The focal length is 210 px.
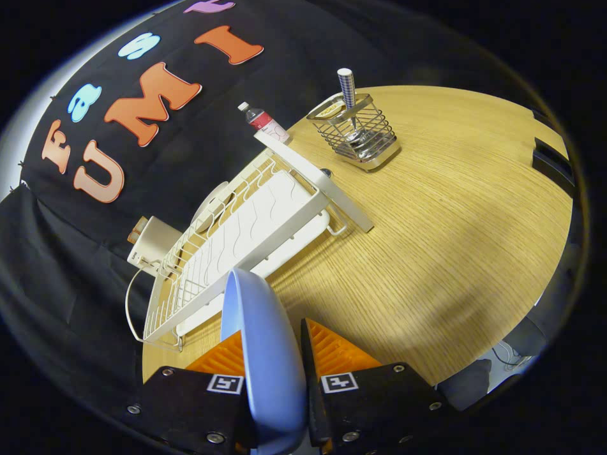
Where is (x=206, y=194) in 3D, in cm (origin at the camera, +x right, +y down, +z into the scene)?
(-40.2, -16.1, 79.9)

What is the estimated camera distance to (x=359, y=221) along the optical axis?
18.7 cm

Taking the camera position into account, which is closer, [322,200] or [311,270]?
[322,200]

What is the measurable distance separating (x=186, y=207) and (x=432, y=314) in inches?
36.60

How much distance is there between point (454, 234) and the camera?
0.139 meters

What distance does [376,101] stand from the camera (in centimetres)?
42.7

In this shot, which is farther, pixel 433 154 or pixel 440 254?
pixel 433 154

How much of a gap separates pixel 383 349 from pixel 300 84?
0.882 metres

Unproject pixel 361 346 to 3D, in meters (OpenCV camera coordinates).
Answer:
(0.047, 0.101, 0.129)

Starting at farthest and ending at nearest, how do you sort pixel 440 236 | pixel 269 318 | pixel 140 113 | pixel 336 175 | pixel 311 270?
pixel 140 113 > pixel 336 175 > pixel 311 270 > pixel 440 236 > pixel 269 318

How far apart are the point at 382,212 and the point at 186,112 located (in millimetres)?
771

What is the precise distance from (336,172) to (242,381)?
0.320 meters

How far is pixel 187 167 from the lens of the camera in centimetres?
70.1

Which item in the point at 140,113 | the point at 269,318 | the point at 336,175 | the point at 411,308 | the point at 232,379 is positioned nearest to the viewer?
the point at 232,379

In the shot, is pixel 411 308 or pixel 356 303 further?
pixel 356 303

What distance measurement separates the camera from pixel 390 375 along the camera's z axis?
0.059m

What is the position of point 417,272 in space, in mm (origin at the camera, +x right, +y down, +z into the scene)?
(90, 39, 144)

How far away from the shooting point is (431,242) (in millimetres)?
151

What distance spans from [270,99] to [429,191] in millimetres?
716

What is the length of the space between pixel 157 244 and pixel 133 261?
11.7 centimetres

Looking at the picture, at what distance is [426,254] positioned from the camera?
0.148 metres

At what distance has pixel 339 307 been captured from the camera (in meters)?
0.166

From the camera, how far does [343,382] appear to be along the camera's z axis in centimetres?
5.9
